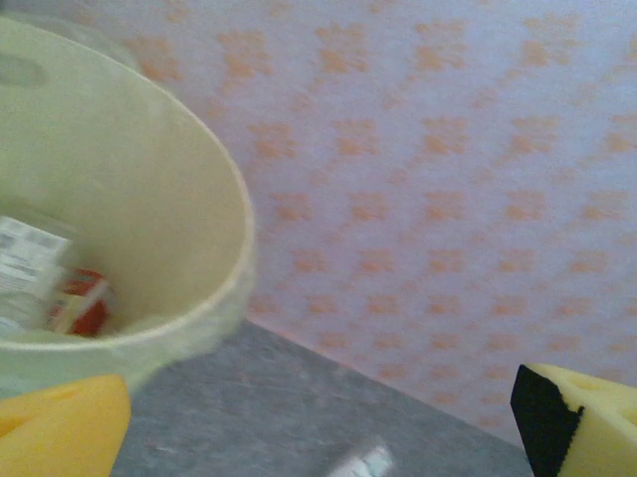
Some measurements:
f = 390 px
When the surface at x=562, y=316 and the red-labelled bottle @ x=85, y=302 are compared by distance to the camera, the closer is the red-labelled bottle @ x=85, y=302.
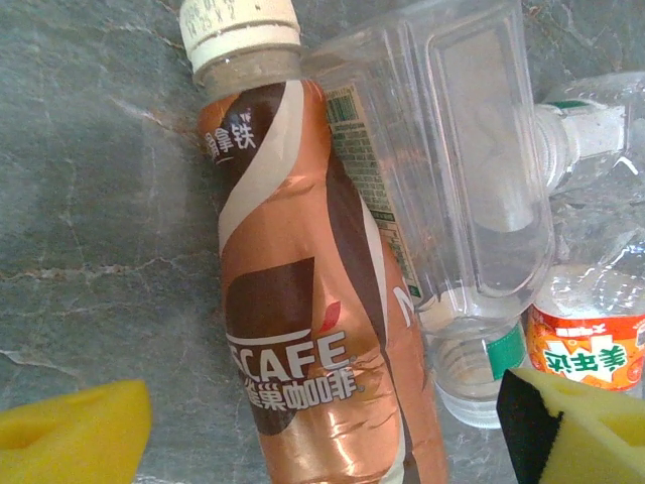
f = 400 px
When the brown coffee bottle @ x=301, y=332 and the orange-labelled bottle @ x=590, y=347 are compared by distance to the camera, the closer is the brown coffee bottle.
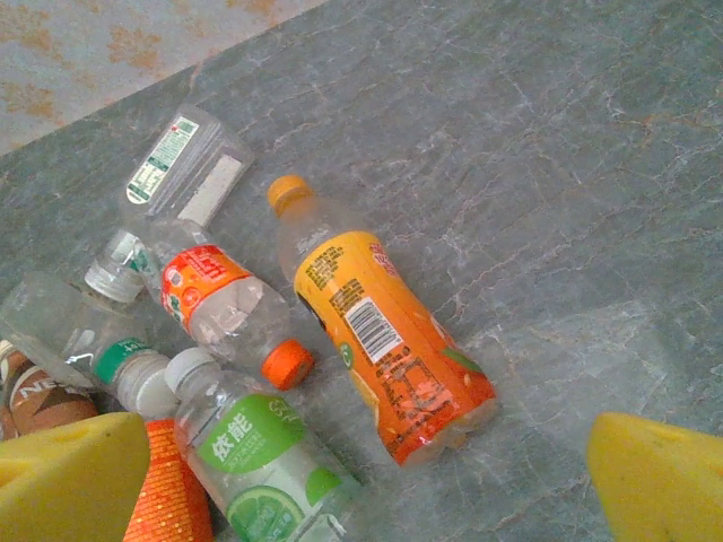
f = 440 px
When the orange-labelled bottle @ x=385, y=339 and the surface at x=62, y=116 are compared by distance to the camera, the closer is the orange-labelled bottle @ x=385, y=339.
